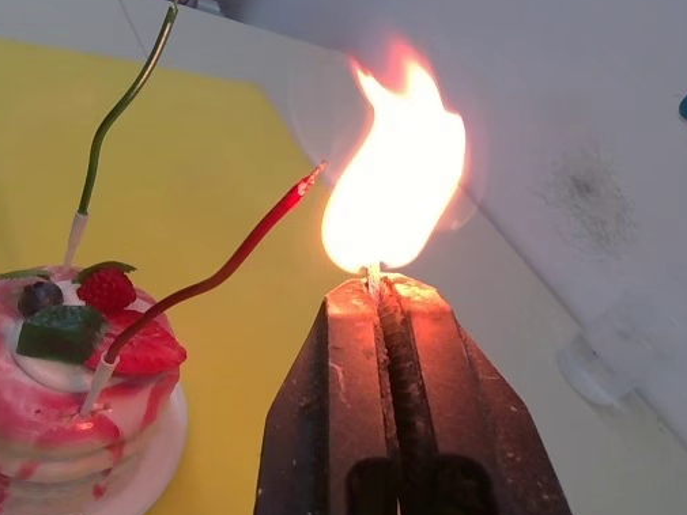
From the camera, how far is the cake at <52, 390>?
The camera is 182 mm from the cake at <52, 390>.
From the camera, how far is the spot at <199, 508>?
The camera is 243 mm from the spot at <199, 508>.
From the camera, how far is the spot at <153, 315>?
The camera is 172 mm from the spot at <153, 315>.
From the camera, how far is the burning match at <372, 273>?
The camera is 103 mm from the burning match at <372, 273>.
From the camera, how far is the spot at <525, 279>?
The camera is 629 mm from the spot at <525, 279>.
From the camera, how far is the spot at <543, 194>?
The camera is 653 mm from the spot at <543, 194>.
